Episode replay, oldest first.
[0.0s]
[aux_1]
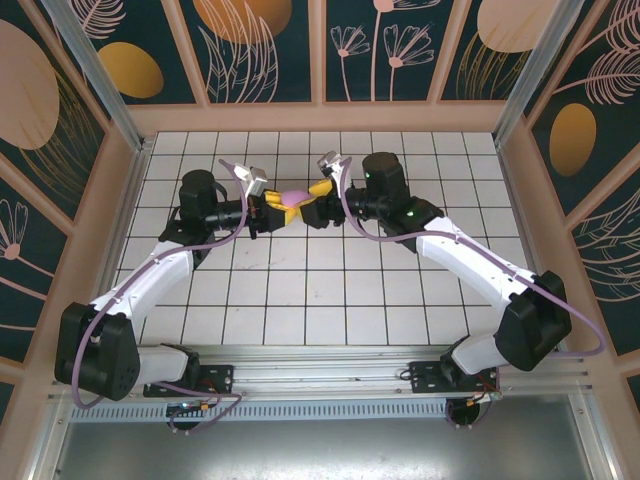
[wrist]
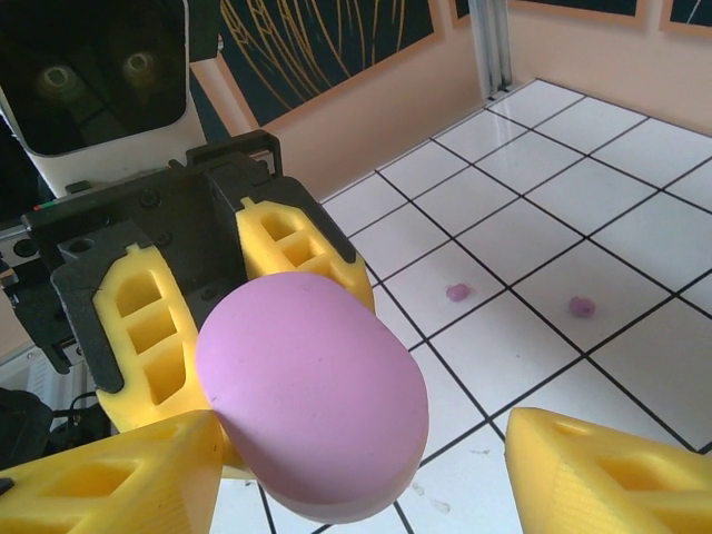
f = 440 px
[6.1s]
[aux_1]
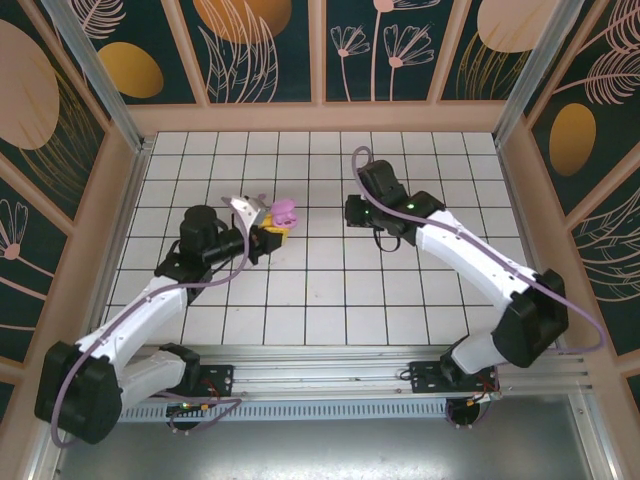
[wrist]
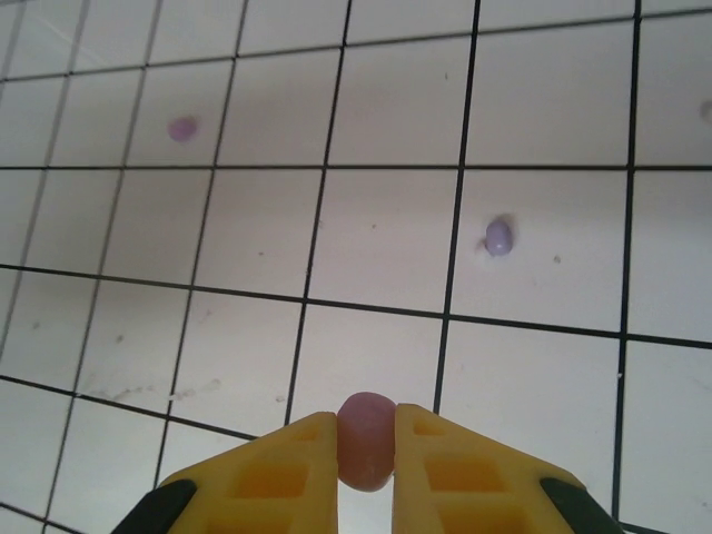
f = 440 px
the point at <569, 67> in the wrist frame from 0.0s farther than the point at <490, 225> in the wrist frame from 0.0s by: 11.0 cm.
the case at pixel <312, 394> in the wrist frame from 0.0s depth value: 8.5 cm.
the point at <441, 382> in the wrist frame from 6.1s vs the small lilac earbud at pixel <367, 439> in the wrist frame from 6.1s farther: The point at <441, 382> in the wrist frame from 6.1s.
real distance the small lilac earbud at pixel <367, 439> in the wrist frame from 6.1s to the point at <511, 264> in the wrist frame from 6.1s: 21.2 cm.
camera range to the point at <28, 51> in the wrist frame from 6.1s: 46.9 cm.
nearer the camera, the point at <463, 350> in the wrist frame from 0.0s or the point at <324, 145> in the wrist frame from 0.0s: The point at <463, 350> in the wrist frame from 0.0s.
